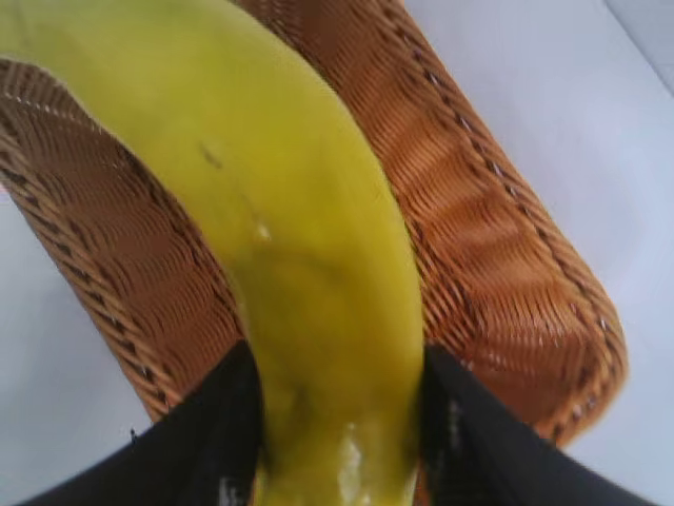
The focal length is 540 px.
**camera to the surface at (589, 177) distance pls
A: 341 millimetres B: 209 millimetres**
A

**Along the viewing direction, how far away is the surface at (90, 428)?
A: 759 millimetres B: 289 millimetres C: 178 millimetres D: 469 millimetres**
B

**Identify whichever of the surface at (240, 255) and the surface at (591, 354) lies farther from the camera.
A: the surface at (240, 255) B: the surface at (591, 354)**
B

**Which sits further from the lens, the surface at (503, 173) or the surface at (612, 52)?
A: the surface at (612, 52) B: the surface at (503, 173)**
A

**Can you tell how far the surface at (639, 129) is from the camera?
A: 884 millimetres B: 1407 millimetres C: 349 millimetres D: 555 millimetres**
C

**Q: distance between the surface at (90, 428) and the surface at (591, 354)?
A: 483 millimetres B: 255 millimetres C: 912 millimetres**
B

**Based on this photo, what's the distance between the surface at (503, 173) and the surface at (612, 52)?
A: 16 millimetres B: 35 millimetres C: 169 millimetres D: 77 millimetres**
C

